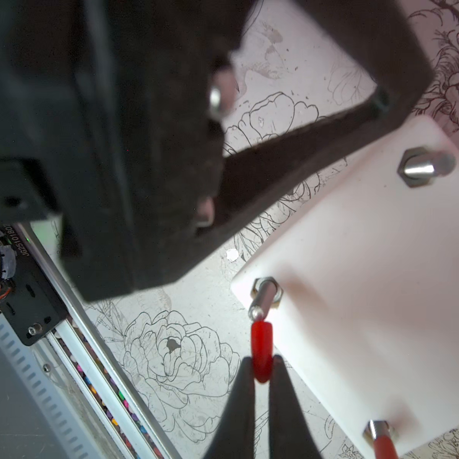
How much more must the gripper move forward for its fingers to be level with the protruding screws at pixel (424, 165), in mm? 31 mm.
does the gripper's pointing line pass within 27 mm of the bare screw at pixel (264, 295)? Yes.
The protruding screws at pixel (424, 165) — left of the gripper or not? No.
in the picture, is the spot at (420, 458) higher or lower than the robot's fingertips Lower.
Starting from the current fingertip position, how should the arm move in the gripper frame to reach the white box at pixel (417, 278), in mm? 63 mm to the right, then 23 mm up, then 22 mm forward.
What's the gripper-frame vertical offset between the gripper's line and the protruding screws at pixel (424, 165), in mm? 64 mm up.
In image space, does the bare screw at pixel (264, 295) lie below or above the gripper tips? Above.
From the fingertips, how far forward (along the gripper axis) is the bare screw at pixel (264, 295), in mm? 22 mm.
